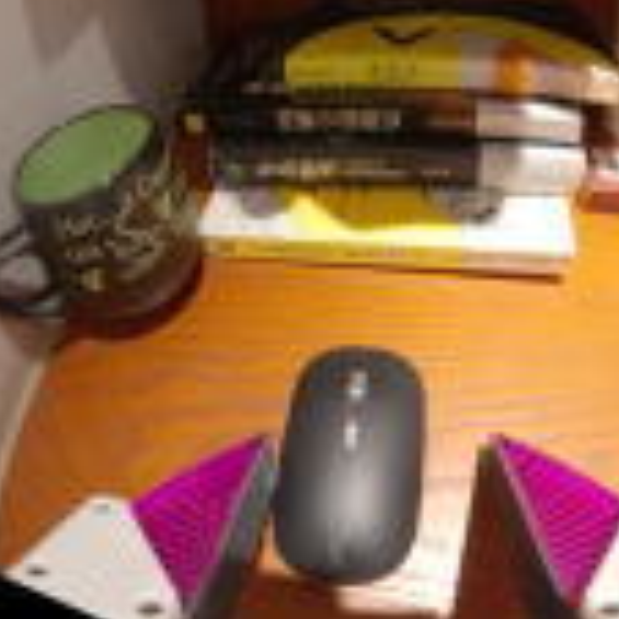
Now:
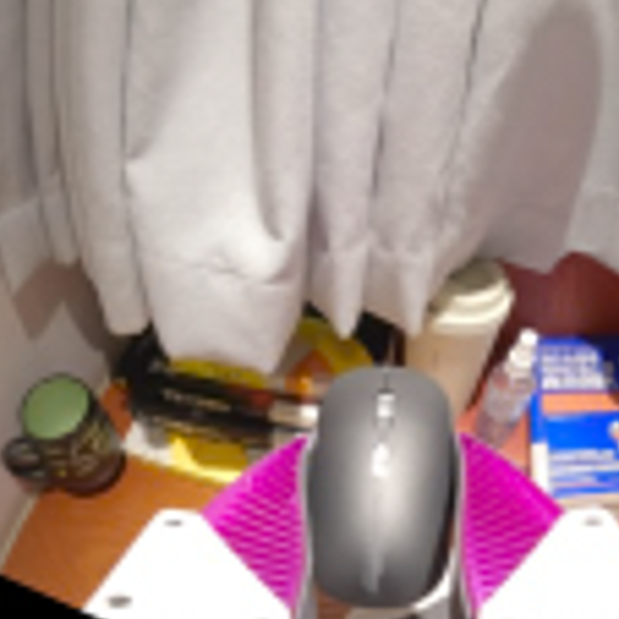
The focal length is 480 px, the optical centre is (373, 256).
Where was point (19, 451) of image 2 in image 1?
[10, 260]
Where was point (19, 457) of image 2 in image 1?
[10, 277]
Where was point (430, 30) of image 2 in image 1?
out of view
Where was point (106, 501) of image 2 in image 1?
[174, 334]
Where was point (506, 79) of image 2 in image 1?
out of view
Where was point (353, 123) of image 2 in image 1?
out of view
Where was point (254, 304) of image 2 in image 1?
out of view
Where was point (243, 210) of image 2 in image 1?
out of view
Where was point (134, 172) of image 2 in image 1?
out of view
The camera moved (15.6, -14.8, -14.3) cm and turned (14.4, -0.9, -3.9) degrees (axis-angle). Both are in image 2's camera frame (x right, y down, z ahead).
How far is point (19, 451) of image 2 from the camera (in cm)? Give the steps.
Same point in image 1: (10, 260)
Lens distortion: too large to triangulate
Depth ≈ 31.9 cm
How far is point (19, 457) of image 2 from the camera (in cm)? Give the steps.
Same point in image 1: (10, 277)
Lens distortion: too large to triangulate
Depth ≈ 32.4 cm
